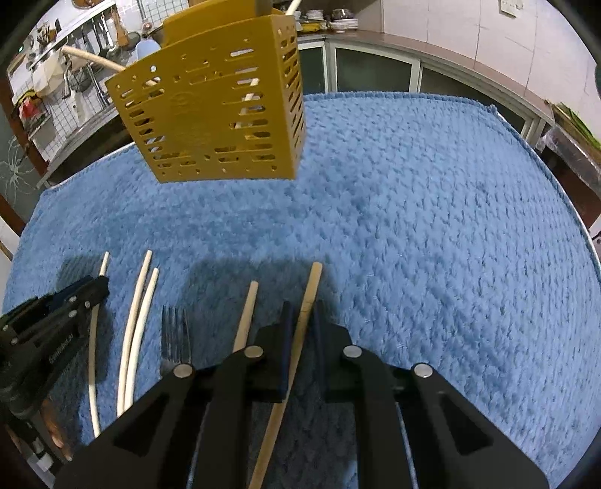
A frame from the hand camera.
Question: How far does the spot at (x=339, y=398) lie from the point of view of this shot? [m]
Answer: 0.065 meters

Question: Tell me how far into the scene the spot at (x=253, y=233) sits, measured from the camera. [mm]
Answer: 159 millimeters

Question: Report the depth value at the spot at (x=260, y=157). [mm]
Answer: 171 millimeters

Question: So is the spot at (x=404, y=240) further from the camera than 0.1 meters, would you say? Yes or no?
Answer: yes

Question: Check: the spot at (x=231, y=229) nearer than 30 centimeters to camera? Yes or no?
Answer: yes

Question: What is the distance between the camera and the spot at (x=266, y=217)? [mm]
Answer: 165 millimeters

